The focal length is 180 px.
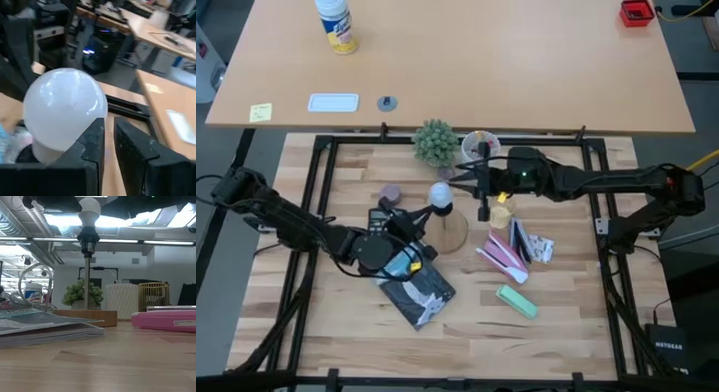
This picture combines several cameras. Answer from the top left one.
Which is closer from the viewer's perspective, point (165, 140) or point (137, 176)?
point (137, 176)

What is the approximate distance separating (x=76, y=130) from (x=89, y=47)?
2.18 metres

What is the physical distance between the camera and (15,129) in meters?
0.40

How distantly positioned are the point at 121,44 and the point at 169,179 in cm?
247.9

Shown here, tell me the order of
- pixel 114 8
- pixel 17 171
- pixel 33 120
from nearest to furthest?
1. pixel 17 171
2. pixel 33 120
3. pixel 114 8

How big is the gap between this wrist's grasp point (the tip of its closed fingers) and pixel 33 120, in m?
0.06

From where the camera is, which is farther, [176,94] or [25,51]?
[176,94]

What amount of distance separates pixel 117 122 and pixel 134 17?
2537 mm

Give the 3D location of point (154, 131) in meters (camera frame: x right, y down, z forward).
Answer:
(0.182, 0.109, 0.575)

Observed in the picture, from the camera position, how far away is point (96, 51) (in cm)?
218.9

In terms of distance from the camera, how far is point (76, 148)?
66 mm

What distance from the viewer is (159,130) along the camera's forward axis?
647 mm

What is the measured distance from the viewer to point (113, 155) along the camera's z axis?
0.45 metres

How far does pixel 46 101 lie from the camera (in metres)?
0.13

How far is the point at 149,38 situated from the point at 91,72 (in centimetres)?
86.9

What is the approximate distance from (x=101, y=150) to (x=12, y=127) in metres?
0.40

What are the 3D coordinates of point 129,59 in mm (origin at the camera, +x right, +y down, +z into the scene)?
(528, -654, 3027)

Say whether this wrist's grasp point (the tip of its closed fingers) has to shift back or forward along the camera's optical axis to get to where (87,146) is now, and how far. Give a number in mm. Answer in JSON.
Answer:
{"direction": "back", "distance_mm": 41}

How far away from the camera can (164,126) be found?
2.143ft

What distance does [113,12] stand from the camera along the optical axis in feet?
6.79

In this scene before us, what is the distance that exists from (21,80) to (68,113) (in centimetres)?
5.7

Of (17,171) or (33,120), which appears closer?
(17,171)

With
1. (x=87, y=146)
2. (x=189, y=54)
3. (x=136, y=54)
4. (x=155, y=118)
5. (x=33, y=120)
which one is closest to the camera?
(x=87, y=146)

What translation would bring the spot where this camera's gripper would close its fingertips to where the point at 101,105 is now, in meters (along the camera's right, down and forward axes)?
(-0.003, -0.012, 0.029)

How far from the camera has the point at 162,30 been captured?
231.0 centimetres

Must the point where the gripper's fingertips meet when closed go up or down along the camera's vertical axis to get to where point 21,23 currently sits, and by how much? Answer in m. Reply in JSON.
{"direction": "up", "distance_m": 0.088}

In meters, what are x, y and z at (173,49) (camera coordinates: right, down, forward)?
(0.693, -0.445, 1.651)
